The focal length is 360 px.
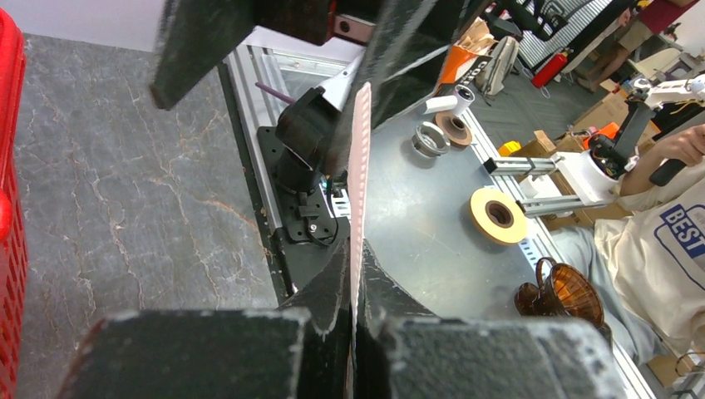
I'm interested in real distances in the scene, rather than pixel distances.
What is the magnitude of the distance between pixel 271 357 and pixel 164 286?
1.321 ft

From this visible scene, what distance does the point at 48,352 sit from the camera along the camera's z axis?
304 mm

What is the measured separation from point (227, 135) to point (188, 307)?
256mm

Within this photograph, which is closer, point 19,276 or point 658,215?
point 19,276

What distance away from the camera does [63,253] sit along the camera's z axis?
13.73 inches

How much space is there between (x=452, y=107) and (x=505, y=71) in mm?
2658

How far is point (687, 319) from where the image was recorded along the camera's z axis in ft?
2.343

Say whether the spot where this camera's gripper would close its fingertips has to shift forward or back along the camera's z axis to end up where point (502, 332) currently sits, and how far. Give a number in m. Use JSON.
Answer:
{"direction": "back", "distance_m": 0.117}

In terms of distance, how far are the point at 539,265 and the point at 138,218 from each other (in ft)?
1.931

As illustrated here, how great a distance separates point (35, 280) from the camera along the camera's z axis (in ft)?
1.076

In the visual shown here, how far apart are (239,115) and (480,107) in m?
2.617

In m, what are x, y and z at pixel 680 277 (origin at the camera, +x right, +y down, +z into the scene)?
(0.661, 0.158, 0.729)

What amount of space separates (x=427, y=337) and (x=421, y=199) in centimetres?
61.1

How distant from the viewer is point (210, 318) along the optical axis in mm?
33

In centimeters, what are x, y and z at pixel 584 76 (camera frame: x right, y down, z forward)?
(262.3, -143.0, 411.5)

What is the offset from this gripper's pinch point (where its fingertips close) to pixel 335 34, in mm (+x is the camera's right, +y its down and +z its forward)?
(-10, -103, 33)

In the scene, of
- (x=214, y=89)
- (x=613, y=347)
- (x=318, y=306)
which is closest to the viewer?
(x=318, y=306)

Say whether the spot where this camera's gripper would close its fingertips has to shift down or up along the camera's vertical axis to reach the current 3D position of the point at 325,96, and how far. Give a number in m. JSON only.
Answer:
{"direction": "up", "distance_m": 0.141}

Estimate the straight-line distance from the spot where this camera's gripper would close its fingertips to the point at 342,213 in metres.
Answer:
0.391

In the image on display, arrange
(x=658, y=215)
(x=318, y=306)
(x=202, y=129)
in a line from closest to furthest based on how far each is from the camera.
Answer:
(x=318, y=306) < (x=202, y=129) < (x=658, y=215)

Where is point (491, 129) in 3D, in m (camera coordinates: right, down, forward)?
(1.007, -0.536, 2.701)

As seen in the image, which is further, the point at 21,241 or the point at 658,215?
the point at 658,215

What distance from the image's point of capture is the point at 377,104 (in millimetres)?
147

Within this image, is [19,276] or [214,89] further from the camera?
[214,89]

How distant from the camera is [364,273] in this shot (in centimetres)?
10.0

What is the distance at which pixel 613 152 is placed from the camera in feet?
2.763

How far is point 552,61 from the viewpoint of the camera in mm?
3674
